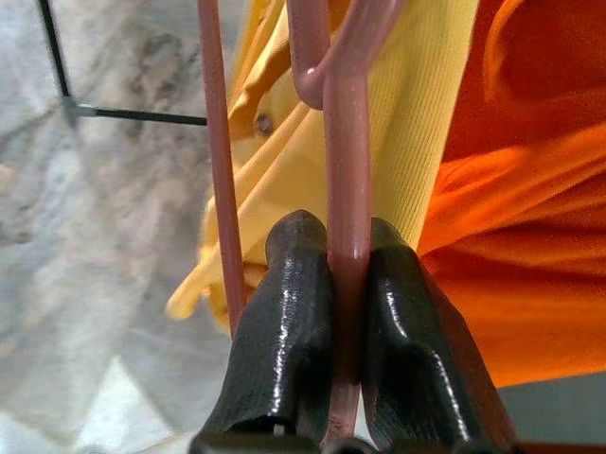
<question>How far back from the lens is the spot at pixel (26, 113), in m?</question>
<answer>Roughly 0.738 m.</answer>
<question>Please identify which of the spot at pixel (424, 132) and the spot at pixel (112, 332) is nearest the camera.</question>
<answer>The spot at pixel (424, 132).</answer>
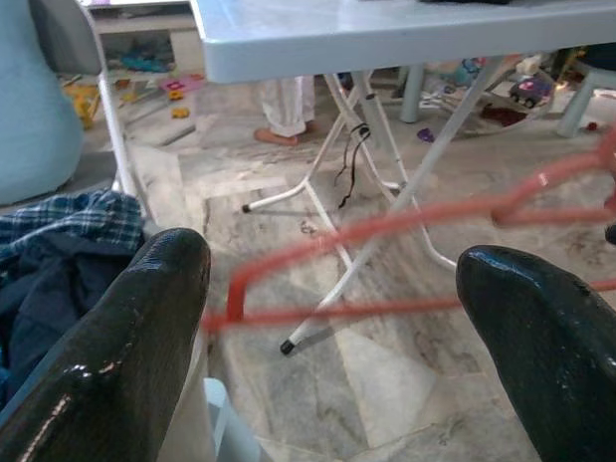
<question>How far back from the lens is the spot at pixel (310, 296), in m?</question>
<answer>Roughly 1.099 m.</answer>
<question>Please identify which of the spot at pixel (381, 60) and the spot at pixel (198, 187) is nearest the camera.</question>
<answer>The spot at pixel (381, 60).</answer>
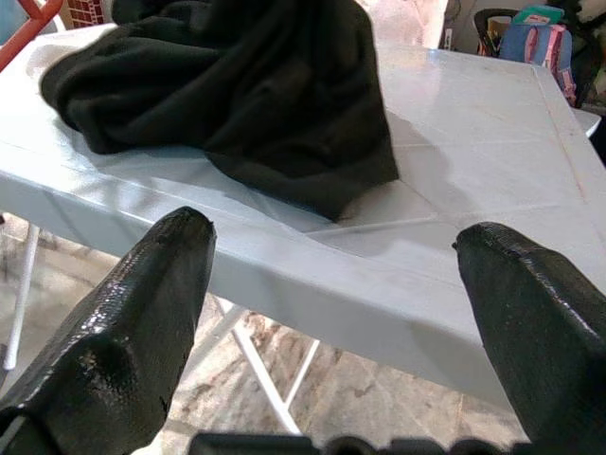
<question>How far back from the lens is the spot at pixel (159, 68), in m?</question>
<answer>Roughly 0.279 m.</answer>
<question>Please identify which of the spot at pixel (559, 229) and the spot at pixel (186, 45) is nearest the camera.</question>
<answer>The spot at pixel (559, 229).</answer>
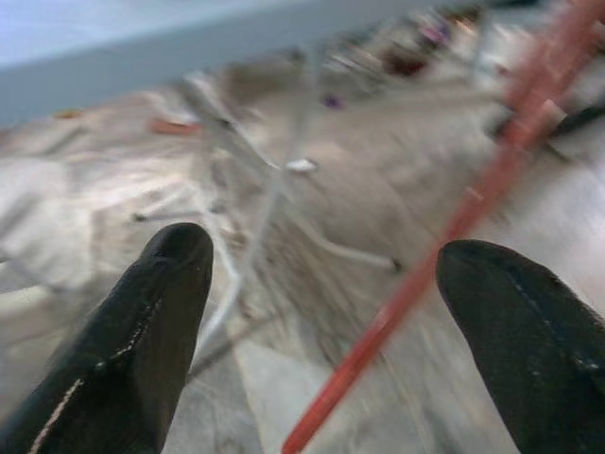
<question>How far back from the lens is the spot at pixel (375, 436), in m?</question>
<answer>Roughly 0.765 m.</answer>
<question>Please identify which of the spot at pixel (511, 313) and the spot at pixel (156, 48) is nearest the camera.</question>
<answer>The spot at pixel (511, 313).</answer>
